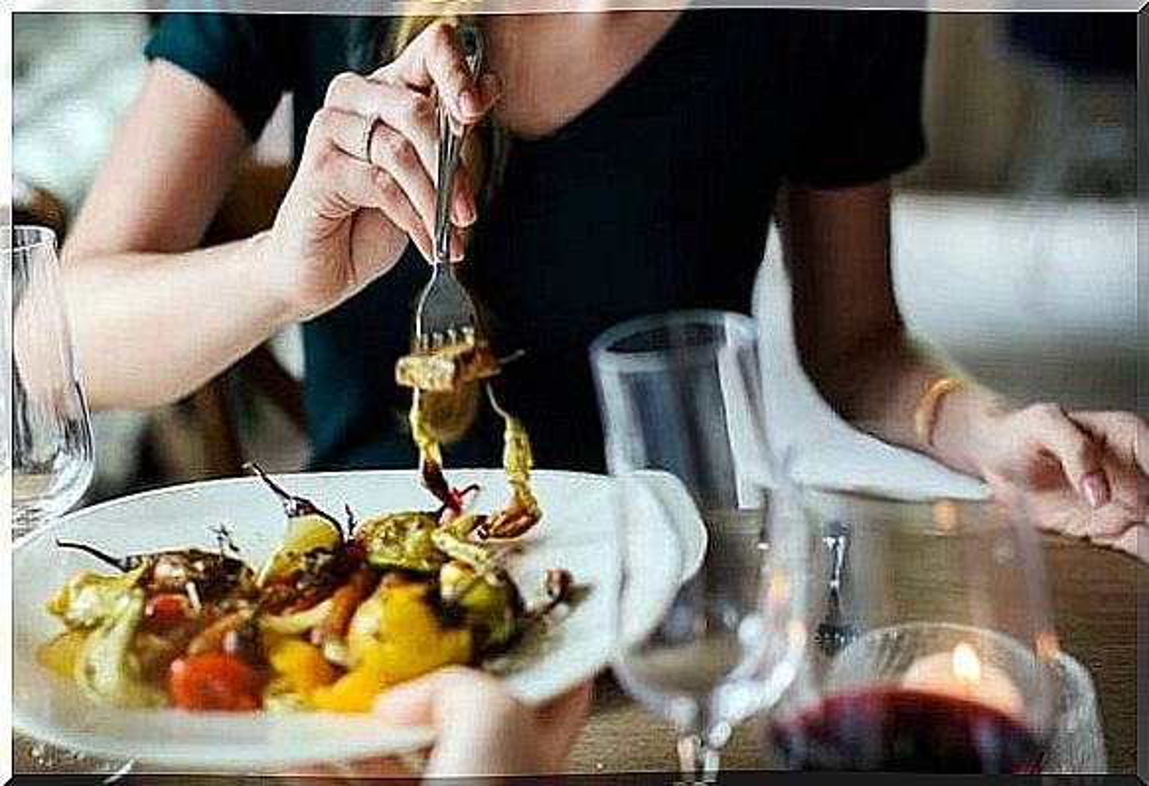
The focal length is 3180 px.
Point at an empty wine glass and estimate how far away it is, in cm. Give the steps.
Position in the image: (44, 427)
Edge pixels: (28, 226), (64, 771)
Apparent span = sqrt((64 - 28)^2 + (771 - 226)^2) = 546 px
Actual span: about 23.2 cm
Depth = focal length * actual span / apparent span = 3180 * 23.2 / 546 = 135.1 cm
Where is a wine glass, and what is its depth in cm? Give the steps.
Position in the image: (919, 642)
Edge pixels: (907, 769), (934, 500)
Apparent span = sqrt((934 - 907)^2 + (769 - 500)^2) = 270 px
Actual span: about 10.7 cm
Depth = focal length * actual span / apparent span = 3180 * 10.7 / 270 = 126.0 cm
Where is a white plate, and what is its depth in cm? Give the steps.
Position in the image: (255, 536)
Edge pixels: (18, 654), (676, 559)
Apparent span = sqrt((676 - 18)^2 + (654 - 559)^2) = 665 px
Actual span: about 27.7 cm
Depth = focal length * actual span / apparent span = 3180 * 27.7 / 665 = 132.5 cm
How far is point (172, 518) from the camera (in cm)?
134.8
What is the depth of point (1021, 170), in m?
1.357
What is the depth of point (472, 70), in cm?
133.7
